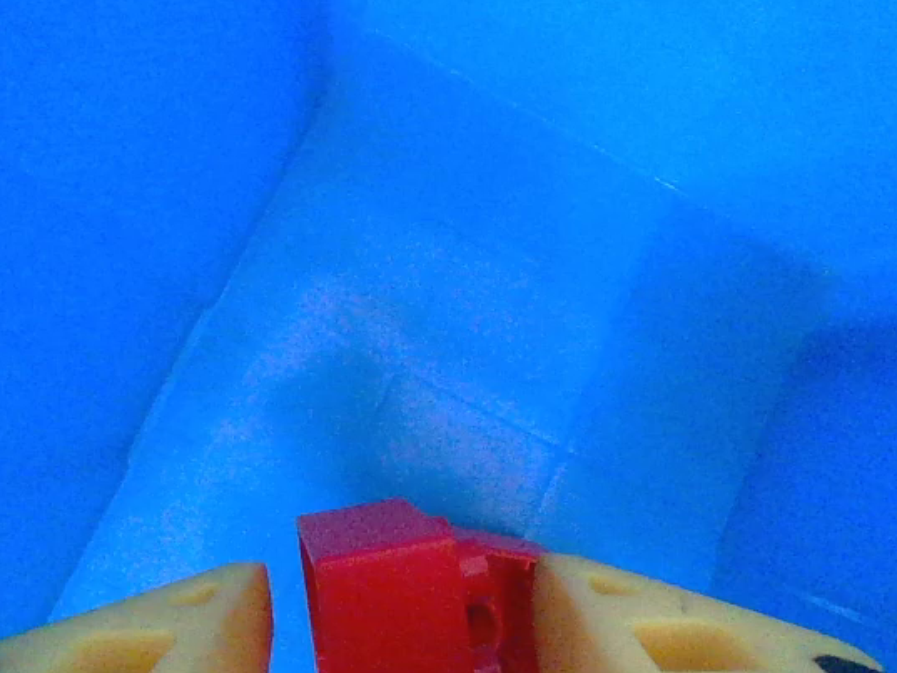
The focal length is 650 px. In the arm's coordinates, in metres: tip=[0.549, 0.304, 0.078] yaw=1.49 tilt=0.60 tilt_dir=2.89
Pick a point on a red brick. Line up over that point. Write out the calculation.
Red brick: pixel (395, 660)
Spot straight below the gripper: (403, 589)
Offset right in the image ≈ -0.002 m
Offset up in the image ≈ -0.007 m
Image right, in the arm's axes = (cos(yaw), sin(yaw)) = (cos(1.49), sin(1.49)) = (0.081, 0.997)
Image up, in the arm's axes = (-sin(yaw), cos(yaw)) = (-0.997, 0.081)
Move = offset right × image right + offset up × image up = -0.002 × (0.081, 0.997) + (-0.007) × (-0.997, 0.081) = (0.007, -0.003) m
Goal = tip + move = (0.549, 0.304) + (0.007, -0.003) = (0.556, 0.301) m
Distance to move = √(0.007² + (-0.003)²) = 0.008 m
Lined up before the move (within 0.02 m)? 0.008 < 0.02, so yes
